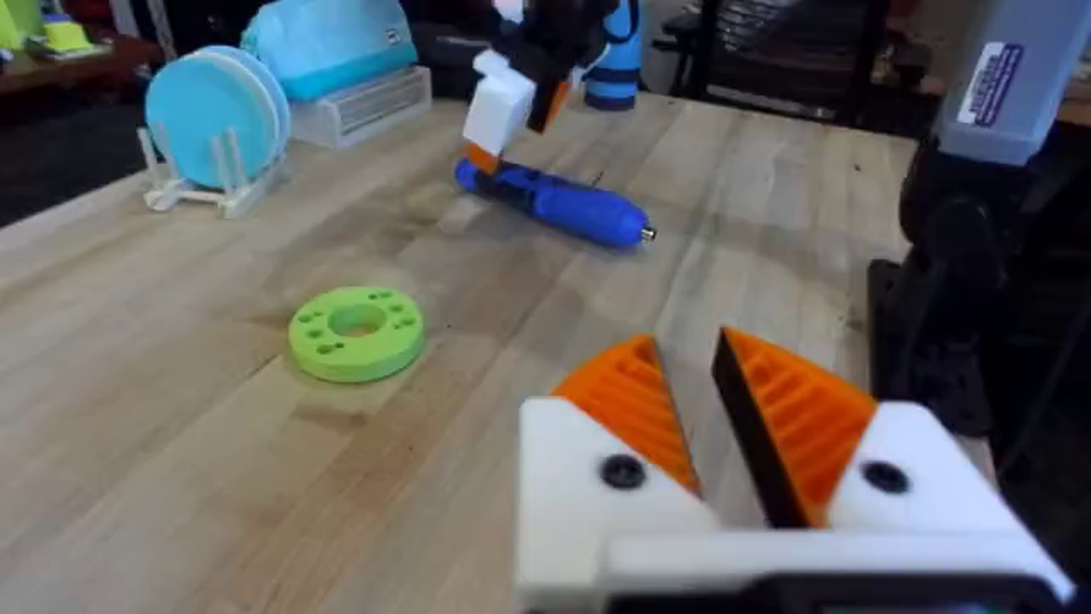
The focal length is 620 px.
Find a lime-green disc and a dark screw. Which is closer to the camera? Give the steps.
Lime-green disc: pixel (358, 326), depth ≈ 44.4 cm
Dark screw: pixel (611, 471), depth ≈ 11.7 cm
Comparison: 11.7 < 44.4
Answer: dark screw
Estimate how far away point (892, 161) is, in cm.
78.4
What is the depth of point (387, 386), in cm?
40.5
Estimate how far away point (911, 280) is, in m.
0.45
